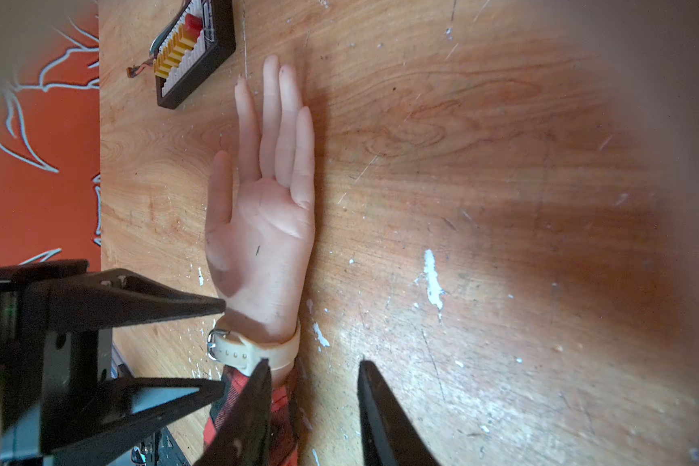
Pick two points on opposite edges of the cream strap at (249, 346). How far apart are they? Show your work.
True span ~ 6.3 cm
Endpoints: (207, 345), (298, 349)
Span in pixels = sqrt((298 - 207)**2 + (349 - 345)**2) = 91 px
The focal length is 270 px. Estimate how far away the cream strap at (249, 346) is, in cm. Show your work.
Depth = focal length * true span / span in pixels = 270 * 6.3 / 91 = 18.7 cm
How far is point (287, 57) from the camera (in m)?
0.209
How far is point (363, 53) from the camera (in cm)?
16.6
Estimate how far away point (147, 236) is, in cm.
42.4
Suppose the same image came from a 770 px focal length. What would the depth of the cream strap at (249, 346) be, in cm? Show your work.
Depth = focal length * true span / span in pixels = 770 * 6.3 / 91 = 53.3 cm
